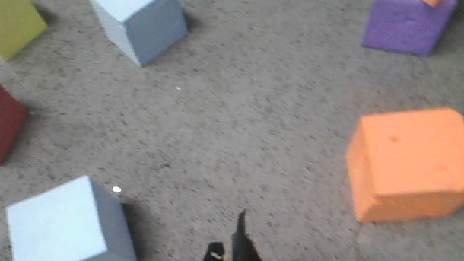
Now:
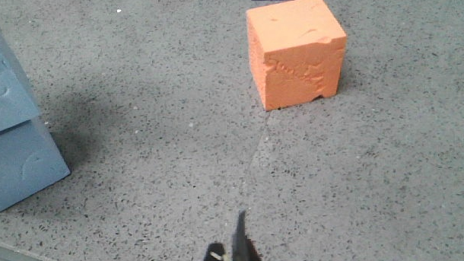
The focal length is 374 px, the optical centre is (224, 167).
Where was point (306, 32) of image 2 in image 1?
[434, 170]
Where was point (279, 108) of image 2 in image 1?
[374, 222]
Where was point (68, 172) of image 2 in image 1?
out of view
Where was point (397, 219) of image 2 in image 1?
out of view
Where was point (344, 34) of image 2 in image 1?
out of view
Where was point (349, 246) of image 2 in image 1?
out of view
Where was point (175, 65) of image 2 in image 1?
[257, 129]
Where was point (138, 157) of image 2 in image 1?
hidden
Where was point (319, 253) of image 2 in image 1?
out of view
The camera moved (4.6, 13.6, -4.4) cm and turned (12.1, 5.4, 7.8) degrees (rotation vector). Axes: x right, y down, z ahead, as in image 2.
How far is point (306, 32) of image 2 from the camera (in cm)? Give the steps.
Same point in image 1: (434, 170)
Lens distortion: small
Without the rotation = (434, 170) rotated by (-12.1, -5.4, -7.8) degrees = (397, 222)
Shift in y = 222 - 32 = 190 px
Pixels from centre = 222 - 167 = 55 px
Depth = (focal length · move down - pixels from centre · move ahead) / shift = (374 · 13.6 - 55 · (-4.4)) / 190 = (5086.4 - (-242)) / 190 = 5328.4 / 190 = 28.0 cm
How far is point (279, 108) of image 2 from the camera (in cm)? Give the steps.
Same point in image 1: (374, 222)
Lens distortion: small
Without the rotation = (374, 222) rotated by (-12.1, -5.4, -7.8) degrees = (352, 284)
Shift in y = 284 - 108 = 176 px
Pixels from centre = 284 - 167 = 117 px
Depth = (focal length · move down - pixels from centre · move ahead) / shift = (374 · 13.6 - 117 · (-4.4)) / 176 = (5086.4 - (-514.8)) / 176 = 5601.2 / 176 = 31.8 cm
